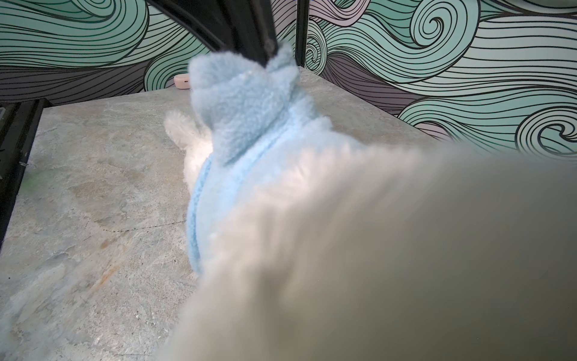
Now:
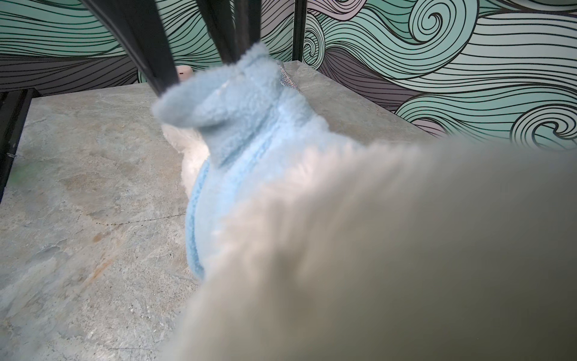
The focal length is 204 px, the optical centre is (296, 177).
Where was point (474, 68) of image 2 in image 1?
[476, 71]
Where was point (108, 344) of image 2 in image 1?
[113, 351]
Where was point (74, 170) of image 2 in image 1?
[82, 178]
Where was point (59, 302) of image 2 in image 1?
[67, 308]
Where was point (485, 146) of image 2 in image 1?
[490, 150]
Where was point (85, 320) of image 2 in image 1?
[92, 326]
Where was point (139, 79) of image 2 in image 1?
[145, 88]
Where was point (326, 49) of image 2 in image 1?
[328, 54]
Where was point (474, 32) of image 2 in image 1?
[476, 36]
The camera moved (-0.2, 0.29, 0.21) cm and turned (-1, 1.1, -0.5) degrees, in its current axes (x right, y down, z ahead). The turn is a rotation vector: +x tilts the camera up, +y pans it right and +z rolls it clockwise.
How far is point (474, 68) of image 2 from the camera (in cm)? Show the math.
Match in image 1: (476, 71)
Lens distortion: small, but non-square pixels can throw off triangulation
Depth: about 41.2 cm
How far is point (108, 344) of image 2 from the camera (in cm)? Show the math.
Match in image 1: (113, 351)
Lens distortion: small, but non-square pixels can throw off triangulation
Depth: about 17.8 cm
